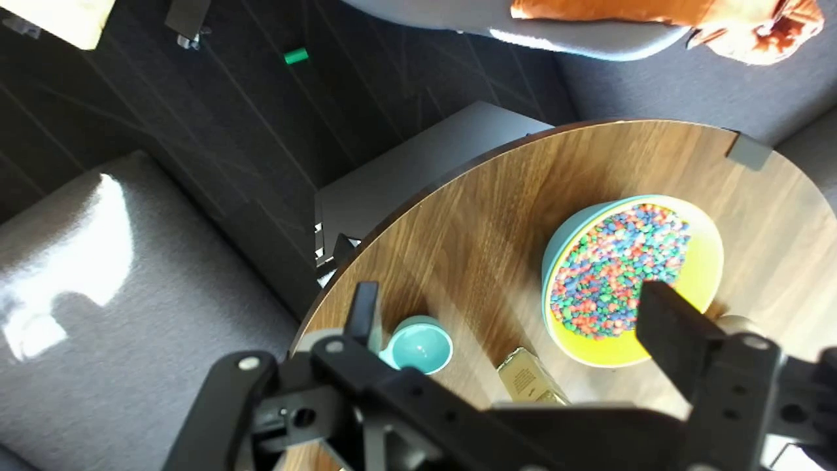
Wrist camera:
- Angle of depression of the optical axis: 65°
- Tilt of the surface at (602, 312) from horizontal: 28°
